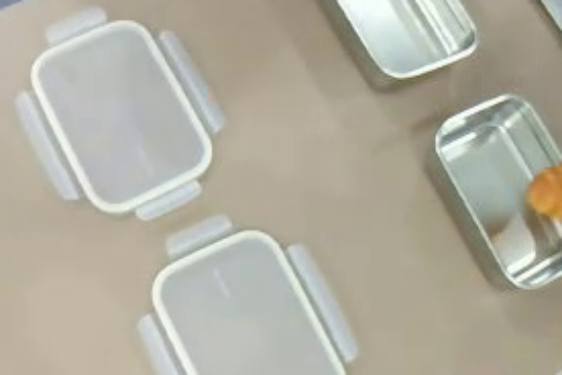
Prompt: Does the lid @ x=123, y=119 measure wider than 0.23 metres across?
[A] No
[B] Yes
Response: A

